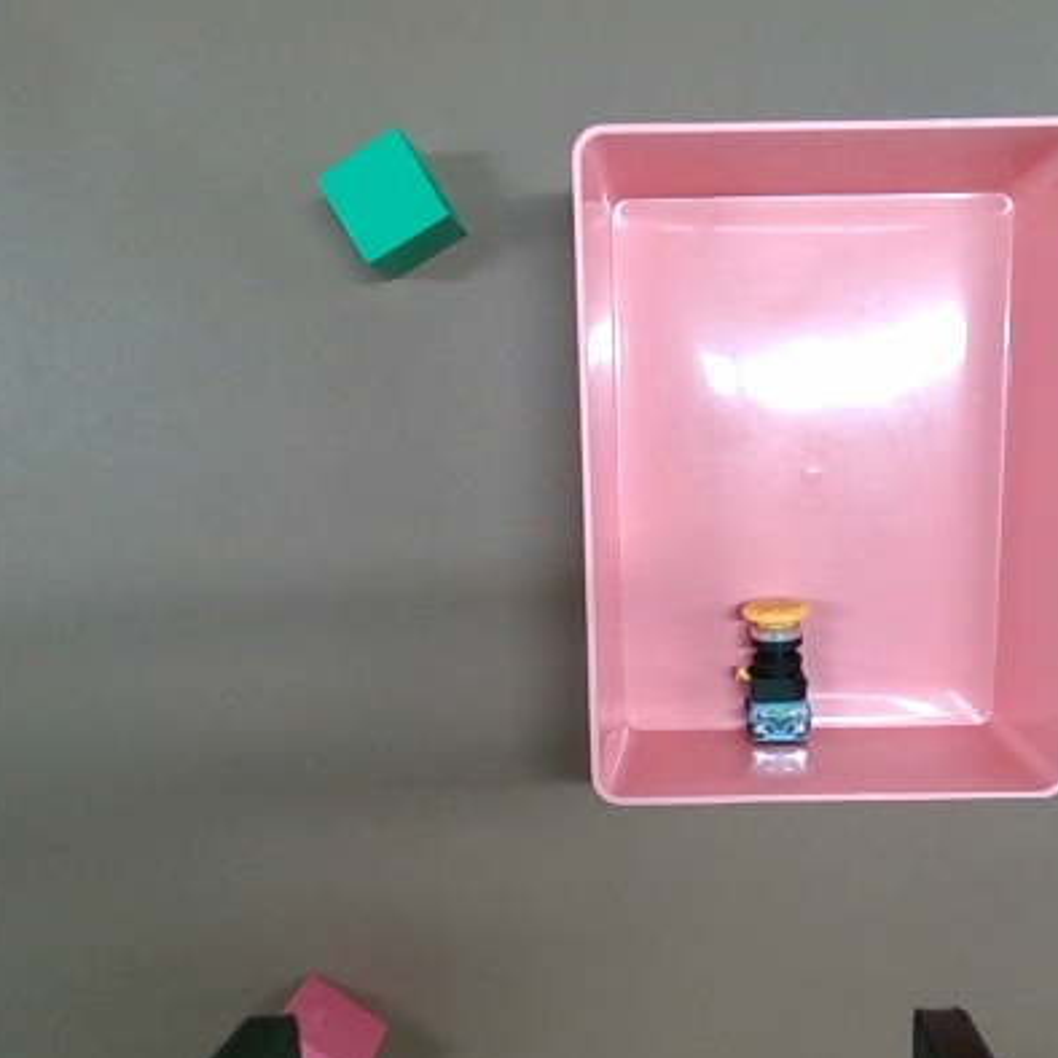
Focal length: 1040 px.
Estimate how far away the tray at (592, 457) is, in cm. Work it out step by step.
True size ≈ 32.5 cm
Edges: (838, 125), (851, 799)
Size in pixels = sqrt((851 - 838)^2 + (799 - 125)^2) = 674 px
Distance = focal length * true size / size in pixels = 1040 * 32.5 / 674 = 50.1 cm
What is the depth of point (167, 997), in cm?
66.2
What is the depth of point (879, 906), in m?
0.645
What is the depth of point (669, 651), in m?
0.614
